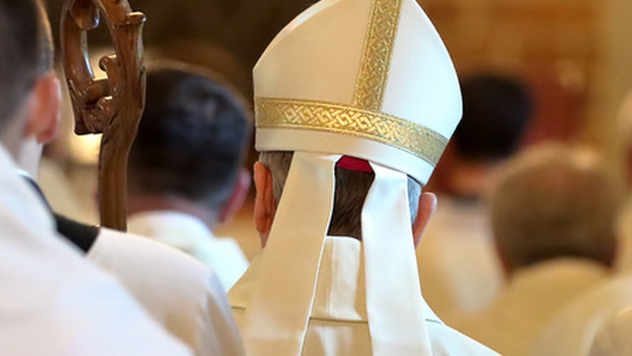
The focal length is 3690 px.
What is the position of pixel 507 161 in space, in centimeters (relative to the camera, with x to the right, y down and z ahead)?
(65, -6, 1251)

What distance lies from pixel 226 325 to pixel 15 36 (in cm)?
79

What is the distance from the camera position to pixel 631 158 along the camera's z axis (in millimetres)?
13101

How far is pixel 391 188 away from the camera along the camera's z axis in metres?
5.59

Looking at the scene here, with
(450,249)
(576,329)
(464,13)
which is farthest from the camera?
(464,13)

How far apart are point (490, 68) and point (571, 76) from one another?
46 centimetres

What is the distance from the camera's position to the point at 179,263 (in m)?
4.74

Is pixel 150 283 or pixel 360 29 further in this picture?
pixel 360 29

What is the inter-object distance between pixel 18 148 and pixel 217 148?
129 inches

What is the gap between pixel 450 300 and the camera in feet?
39.2

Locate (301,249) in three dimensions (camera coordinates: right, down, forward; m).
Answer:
(-0.02, 0.10, 5.39)

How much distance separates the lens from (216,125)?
24.3 ft

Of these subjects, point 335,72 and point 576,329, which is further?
point 576,329

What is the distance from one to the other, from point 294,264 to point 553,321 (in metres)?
4.02

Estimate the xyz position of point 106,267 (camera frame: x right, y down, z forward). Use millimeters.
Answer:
(-269, 116, 4758)

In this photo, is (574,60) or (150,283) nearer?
(150,283)

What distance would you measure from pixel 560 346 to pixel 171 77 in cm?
204

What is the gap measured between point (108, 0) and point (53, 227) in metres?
1.21

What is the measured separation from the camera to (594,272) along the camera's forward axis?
10080 mm

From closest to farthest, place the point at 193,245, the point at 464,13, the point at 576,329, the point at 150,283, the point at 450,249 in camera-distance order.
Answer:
the point at 150,283, the point at 193,245, the point at 576,329, the point at 450,249, the point at 464,13

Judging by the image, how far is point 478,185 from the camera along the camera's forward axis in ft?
41.0

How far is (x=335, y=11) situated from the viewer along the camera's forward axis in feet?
18.8

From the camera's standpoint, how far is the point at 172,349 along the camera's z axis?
3900mm
